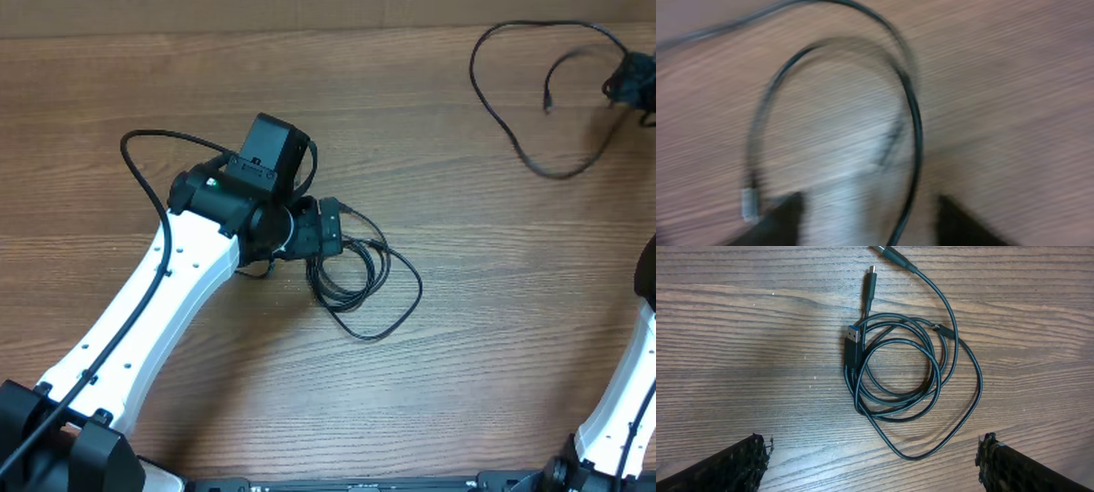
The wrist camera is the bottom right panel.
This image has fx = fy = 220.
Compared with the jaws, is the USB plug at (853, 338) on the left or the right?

left

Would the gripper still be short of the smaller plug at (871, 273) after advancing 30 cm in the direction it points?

no

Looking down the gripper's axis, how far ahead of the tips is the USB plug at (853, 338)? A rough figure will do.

5 in

